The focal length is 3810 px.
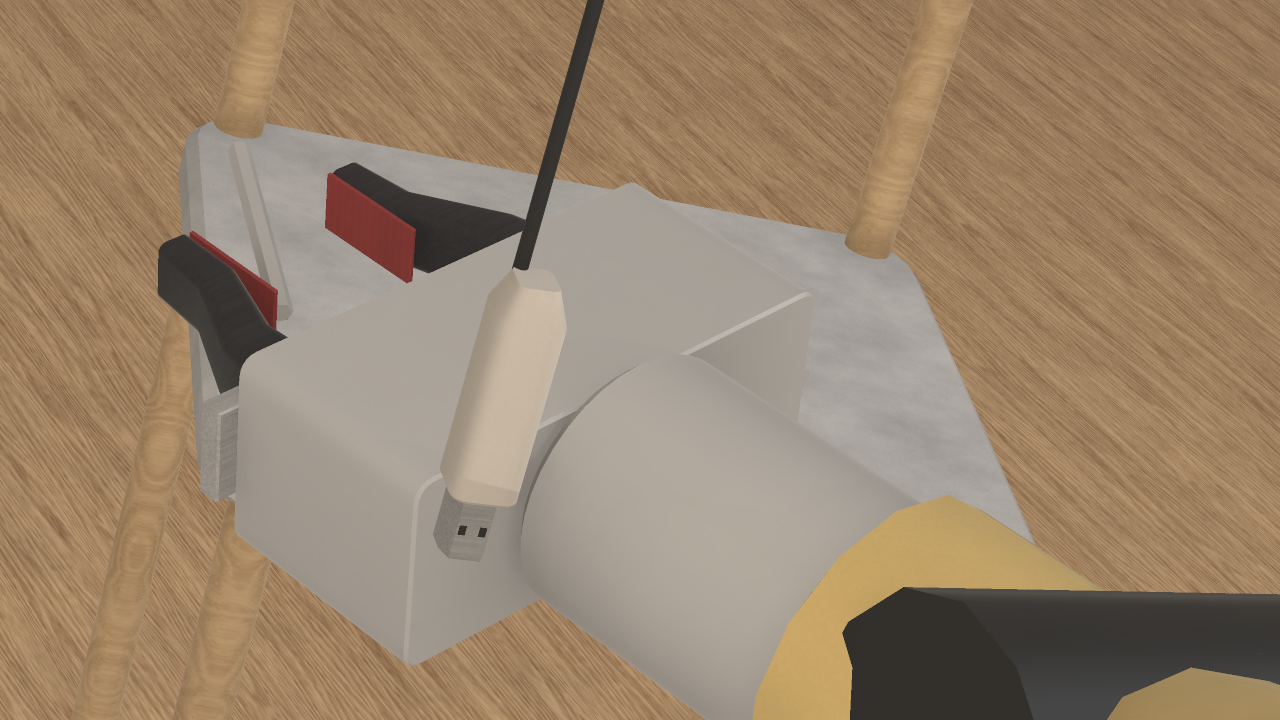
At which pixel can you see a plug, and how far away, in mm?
(499, 408), 615 mm

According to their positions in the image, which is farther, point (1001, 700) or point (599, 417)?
point (599, 417)

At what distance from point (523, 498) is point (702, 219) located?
4.746 feet

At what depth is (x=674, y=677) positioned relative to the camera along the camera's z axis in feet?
2.520

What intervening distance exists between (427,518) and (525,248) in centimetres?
16.3

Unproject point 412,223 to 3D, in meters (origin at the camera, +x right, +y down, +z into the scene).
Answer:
(-0.052, -0.031, 0.870)

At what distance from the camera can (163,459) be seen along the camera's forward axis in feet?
7.358

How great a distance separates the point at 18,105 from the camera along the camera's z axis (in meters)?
3.252

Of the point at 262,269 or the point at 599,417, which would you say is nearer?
the point at 599,417

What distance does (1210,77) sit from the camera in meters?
4.164

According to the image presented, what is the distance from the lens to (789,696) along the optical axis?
0.735m

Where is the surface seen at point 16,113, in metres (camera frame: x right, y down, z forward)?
(-0.530, -0.210, 3.237)

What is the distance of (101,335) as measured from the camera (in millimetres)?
2914

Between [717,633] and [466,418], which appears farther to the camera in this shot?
[717,633]

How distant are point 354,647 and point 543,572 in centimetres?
183.1

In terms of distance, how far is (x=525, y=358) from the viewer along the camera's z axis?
2.007ft

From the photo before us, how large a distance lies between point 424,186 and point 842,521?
142.6 cm

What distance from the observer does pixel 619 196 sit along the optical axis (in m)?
0.852
